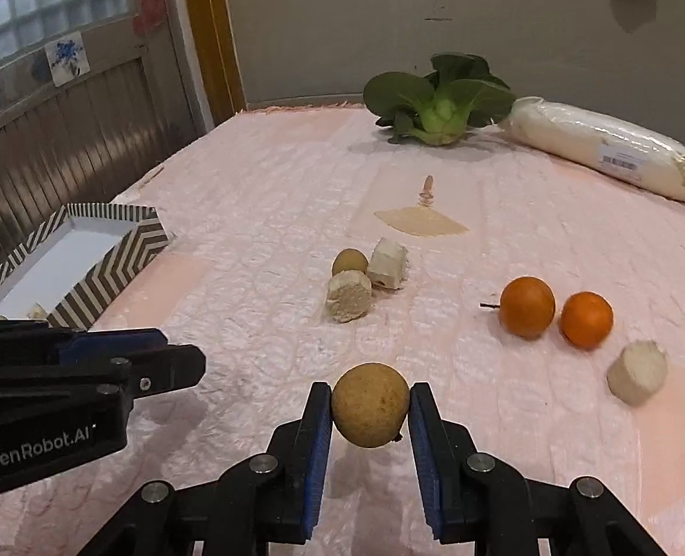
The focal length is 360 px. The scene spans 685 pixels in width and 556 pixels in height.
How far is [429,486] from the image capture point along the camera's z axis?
74 millimetres

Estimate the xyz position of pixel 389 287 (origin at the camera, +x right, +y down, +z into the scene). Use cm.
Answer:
(2.9, 0.6, 22.1)

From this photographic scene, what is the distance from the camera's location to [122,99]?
0.536 metres

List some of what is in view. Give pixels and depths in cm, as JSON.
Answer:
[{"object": "plastic-wrapped white radish", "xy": [625, 153], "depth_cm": 28.5}, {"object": "green bok choy", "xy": [440, 107], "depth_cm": 37.2}, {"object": "round tan longan", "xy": [371, 413], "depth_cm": 10.3}]

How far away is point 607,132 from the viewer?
0.293 m

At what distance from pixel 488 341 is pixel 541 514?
0.138m

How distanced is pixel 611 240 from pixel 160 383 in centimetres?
32.8

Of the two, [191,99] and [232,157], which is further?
[191,99]

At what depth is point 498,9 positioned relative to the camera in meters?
0.480

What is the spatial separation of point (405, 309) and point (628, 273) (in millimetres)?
179

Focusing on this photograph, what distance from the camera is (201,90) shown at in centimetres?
69.0

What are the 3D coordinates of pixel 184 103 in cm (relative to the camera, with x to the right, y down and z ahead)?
(-35.4, -39.2, 68.4)

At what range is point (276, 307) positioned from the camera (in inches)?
9.05

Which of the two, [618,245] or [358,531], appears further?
[618,245]

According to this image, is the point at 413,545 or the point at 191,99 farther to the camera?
the point at 191,99

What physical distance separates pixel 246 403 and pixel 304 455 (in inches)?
4.26

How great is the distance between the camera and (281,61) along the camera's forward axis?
0.708 meters

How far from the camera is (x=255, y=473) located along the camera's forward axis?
7.1cm
